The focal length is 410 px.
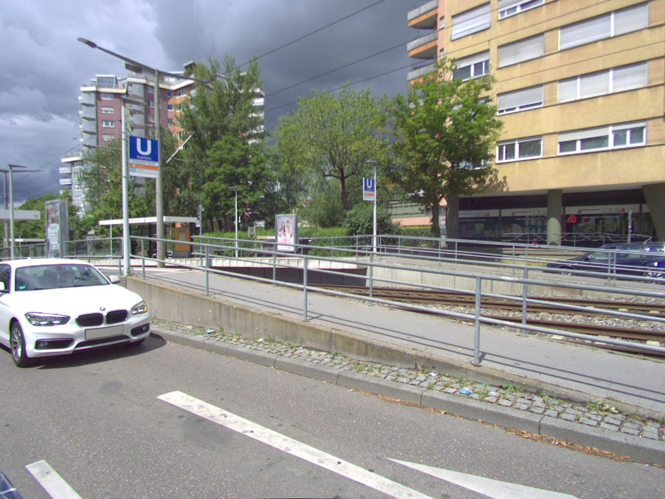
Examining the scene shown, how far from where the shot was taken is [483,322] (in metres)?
8.70

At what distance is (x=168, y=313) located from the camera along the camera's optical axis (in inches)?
308

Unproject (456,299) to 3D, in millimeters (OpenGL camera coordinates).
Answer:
(3588, -1412, -12401)

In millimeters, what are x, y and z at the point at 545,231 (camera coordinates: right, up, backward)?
(13717, 1119, -27919)

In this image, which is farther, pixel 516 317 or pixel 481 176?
pixel 481 176

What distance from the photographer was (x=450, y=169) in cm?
2222

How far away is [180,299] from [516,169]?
2273cm

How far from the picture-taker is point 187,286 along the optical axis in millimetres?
8160

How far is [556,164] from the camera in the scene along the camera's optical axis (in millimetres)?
23715

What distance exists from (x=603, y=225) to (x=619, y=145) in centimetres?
583

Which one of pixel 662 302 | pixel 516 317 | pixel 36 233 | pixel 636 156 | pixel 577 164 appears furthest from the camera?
pixel 36 233

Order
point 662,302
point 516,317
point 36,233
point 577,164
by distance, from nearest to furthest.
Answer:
1. point 516,317
2. point 662,302
3. point 577,164
4. point 36,233

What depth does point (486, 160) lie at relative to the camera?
2251 centimetres

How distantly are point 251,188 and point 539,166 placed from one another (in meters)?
32.9

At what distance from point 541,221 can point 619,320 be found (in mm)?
21497

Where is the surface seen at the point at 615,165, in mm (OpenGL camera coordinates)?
(14224, 4130, -22019)

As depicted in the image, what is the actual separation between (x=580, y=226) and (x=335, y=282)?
1783cm

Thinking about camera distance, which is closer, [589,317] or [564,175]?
[589,317]

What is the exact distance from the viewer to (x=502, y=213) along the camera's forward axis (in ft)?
94.9

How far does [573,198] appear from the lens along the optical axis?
1052 inches

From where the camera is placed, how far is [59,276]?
24.0 ft

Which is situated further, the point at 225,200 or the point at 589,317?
the point at 225,200

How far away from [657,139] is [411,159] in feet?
37.3
